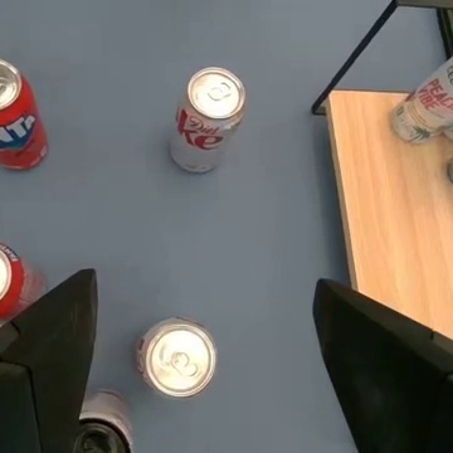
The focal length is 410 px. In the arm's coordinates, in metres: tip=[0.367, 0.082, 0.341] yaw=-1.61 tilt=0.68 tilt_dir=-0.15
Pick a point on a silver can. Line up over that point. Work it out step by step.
Silver can: pixel (176, 356)
Spot straight below the gripper: (161, 339)
Offset right in the picture ≈ 0.013 m
Offset up in the picture ≈ -0.013 m
Picture right, in the arm's axes = (cos(yaw), sin(yaw)) = (cos(-1.61), sin(-1.61)) = (-0.039, -0.999)
Picture up, in the arm's axes = (-sin(yaw), cos(yaw)) = (0.999, -0.039)
Move = offset right × picture right + offset up × picture up = 0.013 × (-0.039, -0.999) + (-0.013) × (0.999, -0.039) = (-0.013, -0.012) m
New position = tip + move = (0.367, 0.082) + (-0.013, -0.012) = (0.354, 0.070) m
Length of the move = √((-0.013)² + (-0.012)²) = 0.018 m
Already lined up (within 0.02 m)? 0.018 < 0.02, so yes
